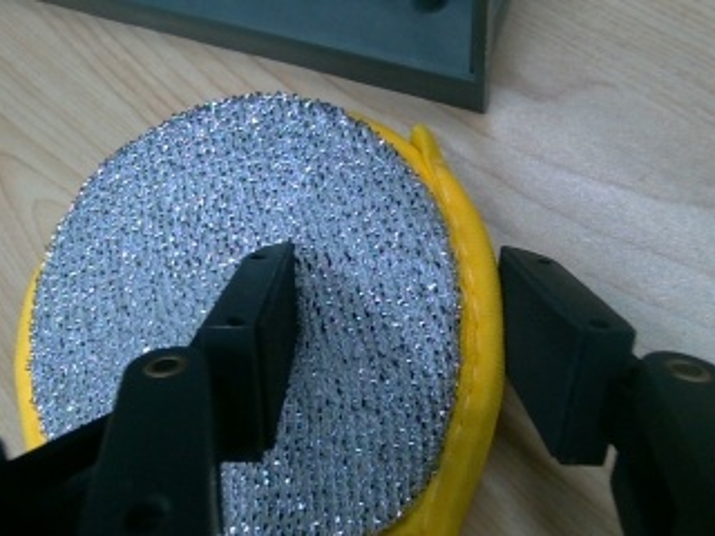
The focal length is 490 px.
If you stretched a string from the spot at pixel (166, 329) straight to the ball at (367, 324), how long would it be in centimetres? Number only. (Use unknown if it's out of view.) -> unknown
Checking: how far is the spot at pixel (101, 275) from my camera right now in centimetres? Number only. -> 10.7
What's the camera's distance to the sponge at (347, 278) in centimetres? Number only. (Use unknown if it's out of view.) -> 9.1
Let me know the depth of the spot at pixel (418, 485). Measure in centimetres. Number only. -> 8.3
